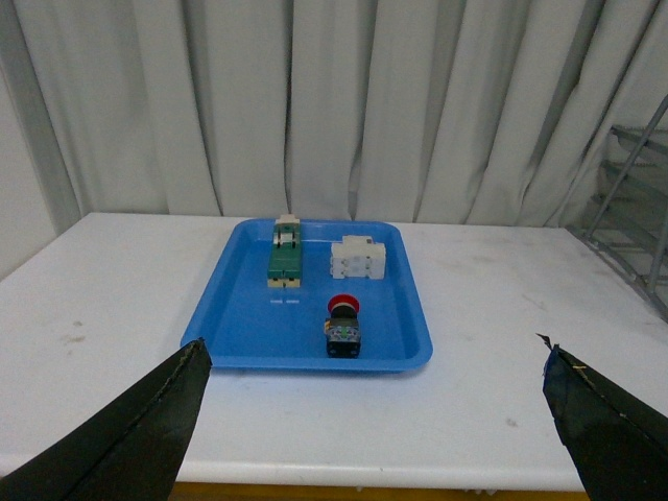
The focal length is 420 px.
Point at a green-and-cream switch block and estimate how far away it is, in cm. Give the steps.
Pixel: (284, 259)
Edge pixels: (271, 251), (301, 251)
Span in the image = 301 - 271 = 30 px
Physical span ≈ 4.2 cm
Depth = focal length · physical span / span in the image = 420 · 4.2 / 30 = 58.8 cm
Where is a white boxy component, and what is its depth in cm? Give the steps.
Pixel: (357, 257)
Edge pixels: (331, 256), (385, 257)
Span in the image = √((385 - 331)² + (257 - 256)²) = 54 px
Physical span ≈ 7.5 cm
Depth = focal length · physical span / span in the image = 420 · 7.5 / 54 = 58.3 cm
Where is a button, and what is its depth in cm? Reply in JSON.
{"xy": [344, 326], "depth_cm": 45.6}
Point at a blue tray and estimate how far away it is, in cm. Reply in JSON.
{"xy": [249, 324], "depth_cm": 50.3}
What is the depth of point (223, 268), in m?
0.549
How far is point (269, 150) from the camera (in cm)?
66.7
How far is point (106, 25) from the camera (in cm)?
56.9
